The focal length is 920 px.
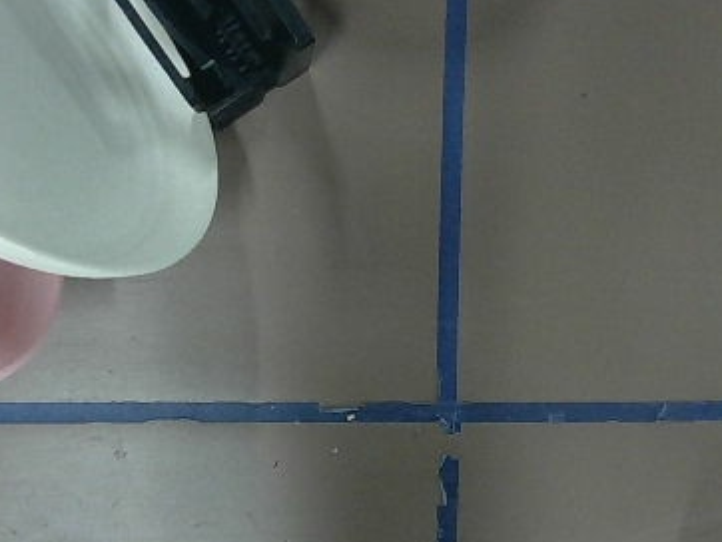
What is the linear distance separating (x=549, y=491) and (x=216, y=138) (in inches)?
9.31

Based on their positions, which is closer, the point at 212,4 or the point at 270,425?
the point at 212,4

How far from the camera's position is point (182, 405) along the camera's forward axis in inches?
17.15

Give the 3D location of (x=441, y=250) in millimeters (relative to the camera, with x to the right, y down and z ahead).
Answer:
(38, -10, 447)

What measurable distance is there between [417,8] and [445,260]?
0.12 meters

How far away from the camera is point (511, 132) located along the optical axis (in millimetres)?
448

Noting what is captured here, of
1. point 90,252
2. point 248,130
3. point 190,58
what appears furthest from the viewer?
point 248,130

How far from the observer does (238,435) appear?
440mm

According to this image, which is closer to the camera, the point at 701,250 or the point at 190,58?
the point at 190,58

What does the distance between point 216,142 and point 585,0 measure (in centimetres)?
18.6

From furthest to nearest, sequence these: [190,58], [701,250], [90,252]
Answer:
[701,250] > [190,58] > [90,252]

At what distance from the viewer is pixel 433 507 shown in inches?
17.86

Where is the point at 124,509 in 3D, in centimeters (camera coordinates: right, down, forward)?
(-11.4, 11.5, 43.6)

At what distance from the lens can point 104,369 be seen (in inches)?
16.97

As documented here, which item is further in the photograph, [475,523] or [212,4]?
[475,523]

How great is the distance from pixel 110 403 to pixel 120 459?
0.091 ft

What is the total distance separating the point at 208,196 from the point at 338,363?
11.3cm

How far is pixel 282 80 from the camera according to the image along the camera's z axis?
0.42 meters

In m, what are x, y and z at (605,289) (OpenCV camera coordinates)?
(0.118, 0.009, 0.457)

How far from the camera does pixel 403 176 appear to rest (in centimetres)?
44.3

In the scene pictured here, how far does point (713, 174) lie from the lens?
0.46 m

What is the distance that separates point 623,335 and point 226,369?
194mm

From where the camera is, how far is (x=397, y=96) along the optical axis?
0.44 meters
